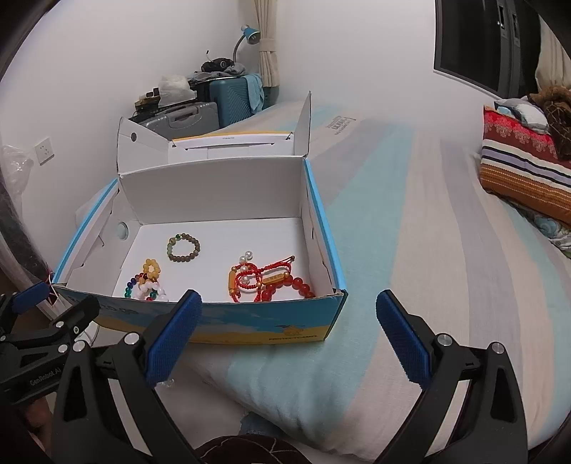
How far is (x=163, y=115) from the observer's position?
73.9 centimetres

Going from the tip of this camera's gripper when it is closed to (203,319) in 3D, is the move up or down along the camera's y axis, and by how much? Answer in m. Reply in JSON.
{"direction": "down", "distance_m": 0.042}

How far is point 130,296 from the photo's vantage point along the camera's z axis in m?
0.26

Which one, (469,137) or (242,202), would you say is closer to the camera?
(242,202)

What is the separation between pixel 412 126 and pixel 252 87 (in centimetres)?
96.1

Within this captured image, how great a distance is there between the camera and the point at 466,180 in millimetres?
654

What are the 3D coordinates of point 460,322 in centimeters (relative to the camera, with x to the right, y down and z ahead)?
(25.0, 13.2, 23.2)

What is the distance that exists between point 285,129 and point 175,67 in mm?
774

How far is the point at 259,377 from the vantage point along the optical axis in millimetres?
204

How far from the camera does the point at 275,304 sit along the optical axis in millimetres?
160

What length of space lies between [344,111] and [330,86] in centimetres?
19.1

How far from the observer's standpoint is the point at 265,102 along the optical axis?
50.88 inches

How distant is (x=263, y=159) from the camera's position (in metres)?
0.32

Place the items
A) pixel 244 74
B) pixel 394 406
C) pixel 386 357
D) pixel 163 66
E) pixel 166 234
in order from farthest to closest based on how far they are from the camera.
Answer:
pixel 244 74 → pixel 163 66 → pixel 166 234 → pixel 386 357 → pixel 394 406

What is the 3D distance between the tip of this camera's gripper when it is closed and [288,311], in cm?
4.9

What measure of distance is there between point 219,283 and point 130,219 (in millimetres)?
231

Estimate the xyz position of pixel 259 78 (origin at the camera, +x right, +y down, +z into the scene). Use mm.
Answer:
(-193, -949, 1100)

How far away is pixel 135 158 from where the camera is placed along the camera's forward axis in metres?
0.34

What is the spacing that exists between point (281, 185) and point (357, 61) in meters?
1.16

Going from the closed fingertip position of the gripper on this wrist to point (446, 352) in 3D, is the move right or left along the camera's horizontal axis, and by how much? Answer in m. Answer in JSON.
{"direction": "right", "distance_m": 0.054}

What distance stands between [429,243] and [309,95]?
0.35 m

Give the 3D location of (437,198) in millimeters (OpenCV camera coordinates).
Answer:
(413, -97, 518)

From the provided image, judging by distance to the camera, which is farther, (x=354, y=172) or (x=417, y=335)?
(x=354, y=172)

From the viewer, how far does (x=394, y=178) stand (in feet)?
1.93

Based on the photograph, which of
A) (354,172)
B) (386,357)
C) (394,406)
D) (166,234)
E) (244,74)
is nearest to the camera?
(394,406)

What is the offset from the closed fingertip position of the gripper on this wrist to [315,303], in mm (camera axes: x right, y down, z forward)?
(18, 18, 35)

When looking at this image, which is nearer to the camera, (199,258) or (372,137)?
(199,258)
